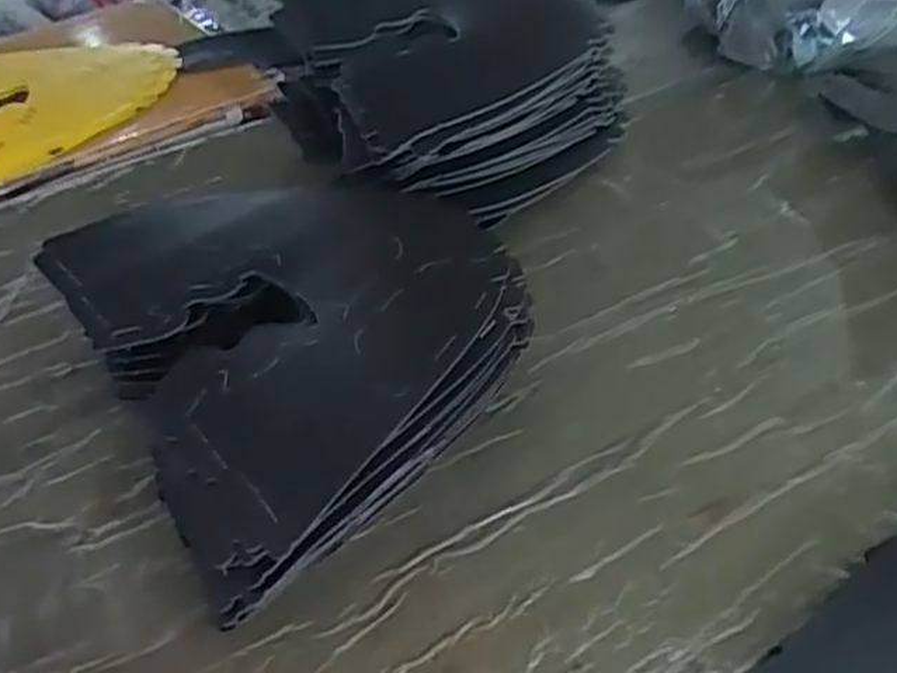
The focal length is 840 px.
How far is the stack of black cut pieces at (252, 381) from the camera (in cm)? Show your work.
Edge pixels: (152, 452), (520, 265)
True span ≈ 23.0 cm
Span in pixels = √((520 − 152)² + (452 − 265)²) = 413 px
Distance from the camera = focal length × true span ÷ span in pixels = 840 × 23.0 ÷ 413 = 46.8 cm
